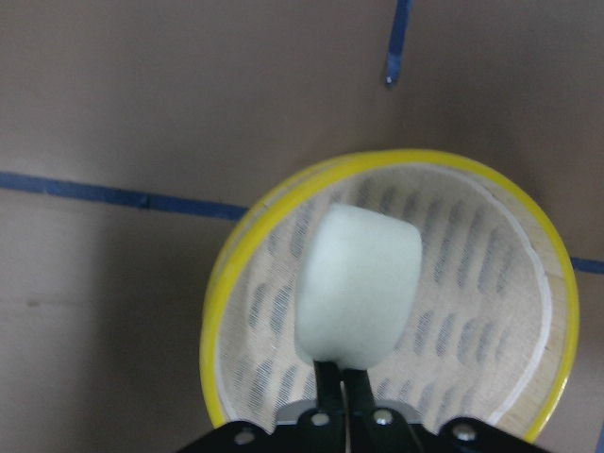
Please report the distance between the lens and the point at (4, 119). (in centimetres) 24.7 cm
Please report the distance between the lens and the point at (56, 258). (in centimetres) 26.2 cm
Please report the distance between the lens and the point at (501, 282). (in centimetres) 25.7 cm
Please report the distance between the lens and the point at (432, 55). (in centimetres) 28.5 cm
